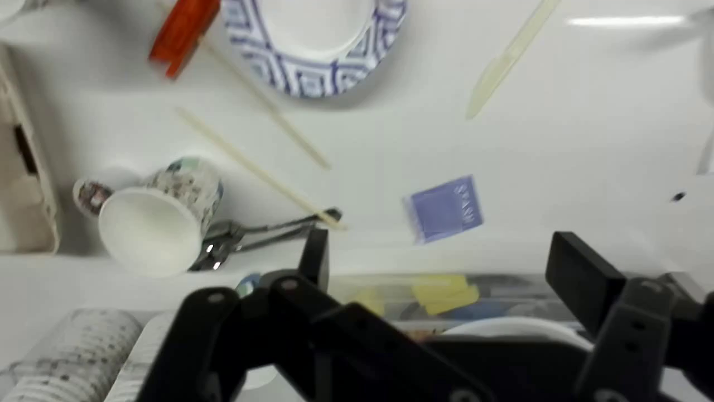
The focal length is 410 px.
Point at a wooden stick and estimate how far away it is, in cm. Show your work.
Location: (184, 113)
Edges: (175, 108), (340, 229)
Size in pixels = √((340 − 175)² + (229 − 108)²) = 205 px
Physical size ≈ 21.8 cm
Distance from the camera = focal length × physical size ÷ size in pixels = 410 × 21.8 ÷ 205 = 43.6 cm
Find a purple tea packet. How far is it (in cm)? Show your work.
Location: (444, 211)
Edges: (412, 221), (477, 199)
Size in pixels = √((477 − 412)² + (221 − 199)²) = 69 px
Physical size ≈ 7.6 cm
Distance from the camera = focal length × physical size ÷ size in pixels = 410 × 7.6 ÷ 69 = 45.2 cm
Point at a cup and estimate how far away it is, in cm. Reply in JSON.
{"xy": [157, 214], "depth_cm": 36.0}
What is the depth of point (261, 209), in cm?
47.1
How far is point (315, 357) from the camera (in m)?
0.098
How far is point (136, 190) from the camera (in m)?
0.336
